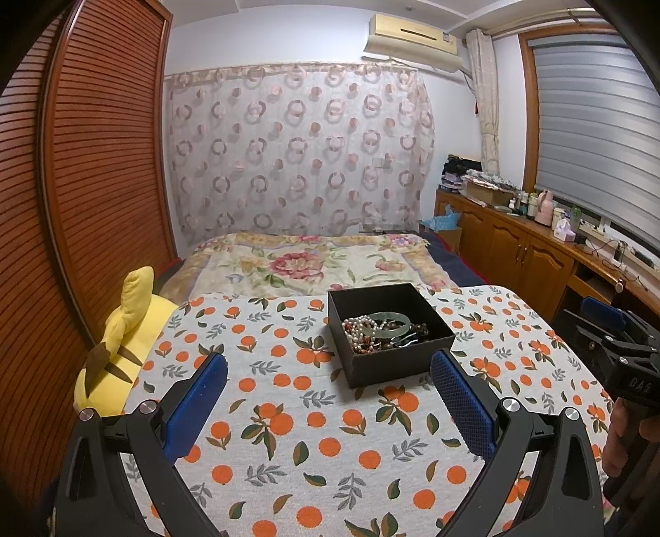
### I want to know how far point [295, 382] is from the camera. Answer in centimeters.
27.8 centimeters

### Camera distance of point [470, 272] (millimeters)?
1132 millimeters

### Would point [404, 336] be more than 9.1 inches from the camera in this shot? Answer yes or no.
yes

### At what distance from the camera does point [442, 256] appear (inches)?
50.9 inches

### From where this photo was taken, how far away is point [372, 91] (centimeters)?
166.4 centimeters

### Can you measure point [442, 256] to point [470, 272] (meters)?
0.202 meters

